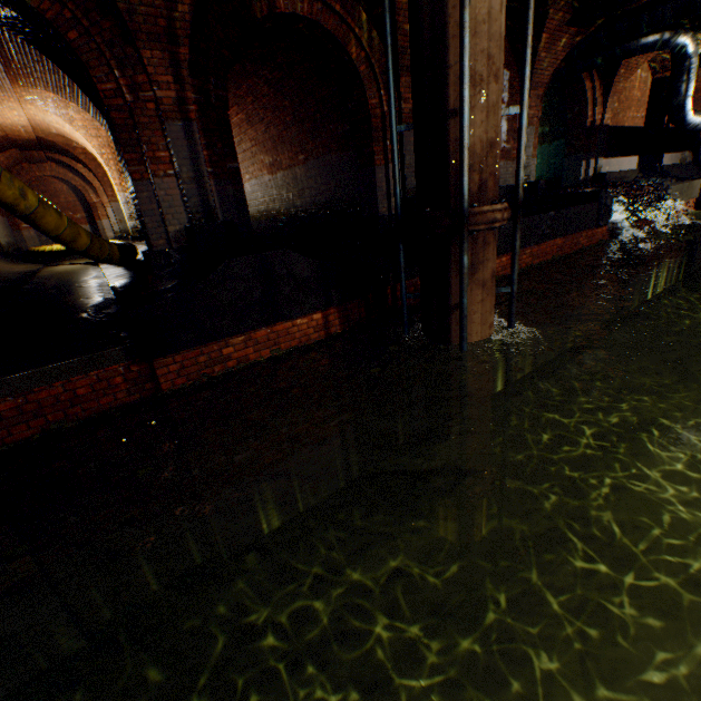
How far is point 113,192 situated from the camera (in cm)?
1742

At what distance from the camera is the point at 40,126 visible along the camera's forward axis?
1297 cm

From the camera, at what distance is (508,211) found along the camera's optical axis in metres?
4.34

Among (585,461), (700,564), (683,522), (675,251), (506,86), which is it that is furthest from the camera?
(675,251)

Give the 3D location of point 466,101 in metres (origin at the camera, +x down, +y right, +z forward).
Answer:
(-2.50, 1.17, 3.58)

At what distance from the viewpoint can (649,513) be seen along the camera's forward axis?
6.63 metres

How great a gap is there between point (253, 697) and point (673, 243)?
65.3 feet

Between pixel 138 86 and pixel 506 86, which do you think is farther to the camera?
pixel 506 86

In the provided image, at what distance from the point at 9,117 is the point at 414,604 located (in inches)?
693

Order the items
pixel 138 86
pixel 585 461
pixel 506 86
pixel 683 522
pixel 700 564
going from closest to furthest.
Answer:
1. pixel 138 86
2. pixel 700 564
3. pixel 683 522
4. pixel 585 461
5. pixel 506 86

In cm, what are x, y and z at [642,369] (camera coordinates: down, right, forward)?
(59, 903, 1098)

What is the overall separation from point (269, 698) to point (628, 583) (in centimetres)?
567

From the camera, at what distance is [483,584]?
19.0 ft

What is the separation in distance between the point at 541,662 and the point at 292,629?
3494mm

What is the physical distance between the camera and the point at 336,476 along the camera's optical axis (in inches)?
265

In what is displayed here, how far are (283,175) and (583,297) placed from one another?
10947 mm

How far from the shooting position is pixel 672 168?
18.3 meters

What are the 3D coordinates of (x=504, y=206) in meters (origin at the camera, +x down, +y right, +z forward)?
(-1.74, 1.87, 4.31)

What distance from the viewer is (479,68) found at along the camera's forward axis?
3711mm

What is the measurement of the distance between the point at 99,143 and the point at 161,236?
10172 mm

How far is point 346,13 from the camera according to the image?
6782mm

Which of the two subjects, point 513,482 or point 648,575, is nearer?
point 648,575

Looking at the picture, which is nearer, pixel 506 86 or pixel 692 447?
pixel 692 447
